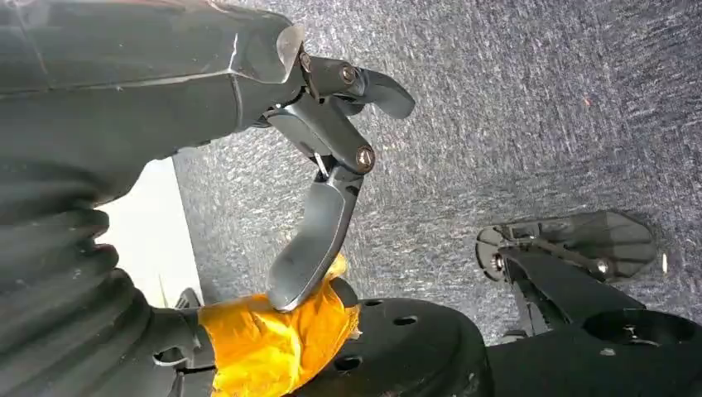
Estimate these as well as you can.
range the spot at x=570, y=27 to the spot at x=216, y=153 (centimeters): 92.8
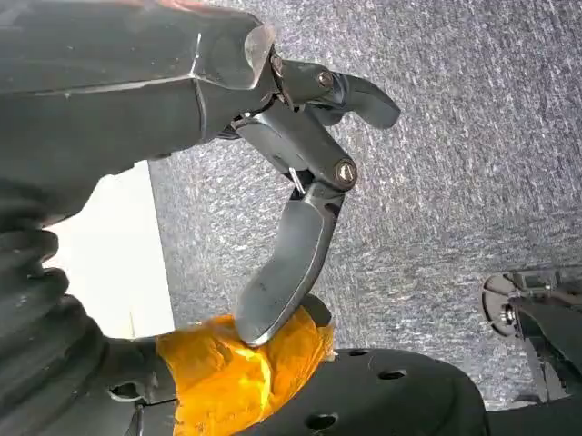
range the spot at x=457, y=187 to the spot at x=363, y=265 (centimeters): 24.3
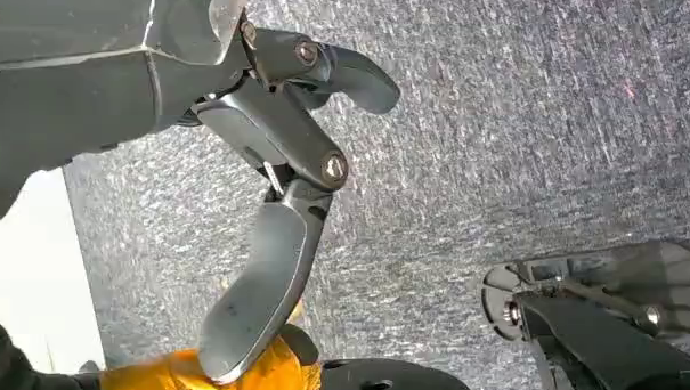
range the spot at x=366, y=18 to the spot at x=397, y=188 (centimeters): 23.8
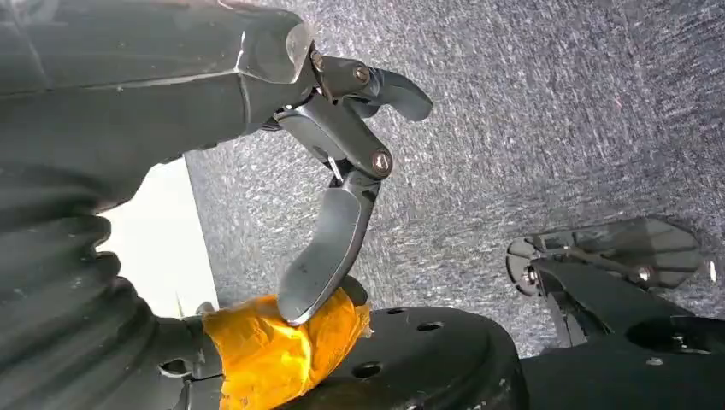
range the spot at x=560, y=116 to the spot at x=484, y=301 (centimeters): 33.6
